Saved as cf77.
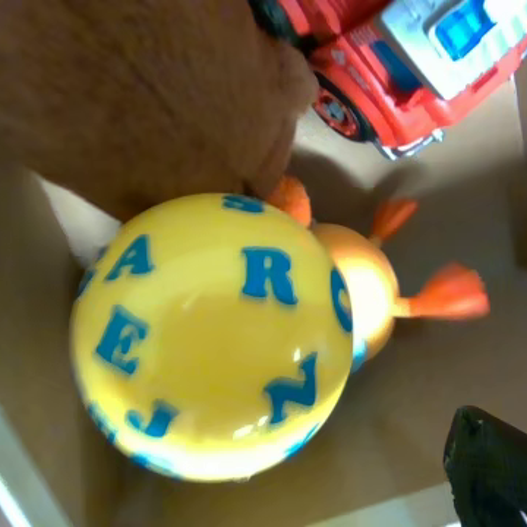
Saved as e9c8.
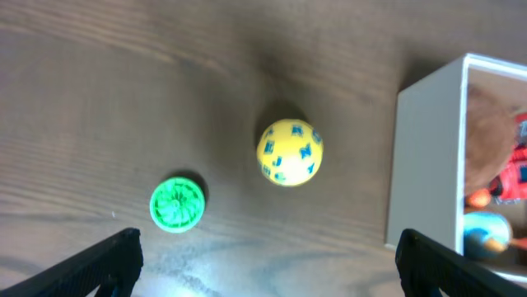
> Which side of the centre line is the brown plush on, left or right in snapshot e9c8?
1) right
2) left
1
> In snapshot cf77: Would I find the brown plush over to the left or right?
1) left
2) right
1
